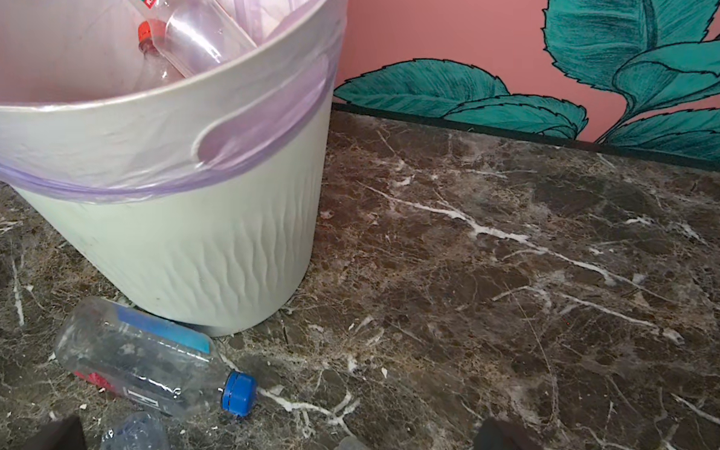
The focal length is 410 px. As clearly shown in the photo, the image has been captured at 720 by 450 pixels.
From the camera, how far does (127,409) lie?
0.351 meters

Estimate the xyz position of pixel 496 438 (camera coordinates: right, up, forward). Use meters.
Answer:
(0.027, -0.041, 0.093)

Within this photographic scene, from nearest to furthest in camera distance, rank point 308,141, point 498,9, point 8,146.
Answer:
point 8,146 < point 308,141 < point 498,9

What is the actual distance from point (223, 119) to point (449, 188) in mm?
388

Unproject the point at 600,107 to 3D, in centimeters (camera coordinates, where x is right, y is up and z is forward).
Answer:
(29.2, 14.0, 58.3)

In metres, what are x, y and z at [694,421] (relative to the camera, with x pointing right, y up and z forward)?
(0.276, -0.155, 0.419)

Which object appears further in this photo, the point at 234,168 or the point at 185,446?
the point at 185,446

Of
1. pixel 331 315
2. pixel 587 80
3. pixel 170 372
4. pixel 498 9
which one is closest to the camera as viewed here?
pixel 170 372

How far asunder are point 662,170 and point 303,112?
20.44 inches

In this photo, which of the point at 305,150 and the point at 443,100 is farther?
the point at 443,100

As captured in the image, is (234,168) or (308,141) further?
(308,141)

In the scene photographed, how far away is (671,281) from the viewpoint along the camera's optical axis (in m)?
0.491

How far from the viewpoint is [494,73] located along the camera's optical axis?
564 mm

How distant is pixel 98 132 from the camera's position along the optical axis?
0.149 m

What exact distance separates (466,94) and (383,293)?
0.300 m

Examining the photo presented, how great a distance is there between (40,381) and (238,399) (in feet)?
0.695

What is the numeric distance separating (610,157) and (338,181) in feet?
1.107

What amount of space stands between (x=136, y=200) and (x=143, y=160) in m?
0.030

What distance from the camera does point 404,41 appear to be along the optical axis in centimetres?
54.2

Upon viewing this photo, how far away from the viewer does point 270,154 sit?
22.0 centimetres

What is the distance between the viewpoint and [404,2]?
505mm

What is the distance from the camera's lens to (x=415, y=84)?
58.9 centimetres

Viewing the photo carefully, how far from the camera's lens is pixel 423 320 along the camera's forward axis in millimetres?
434
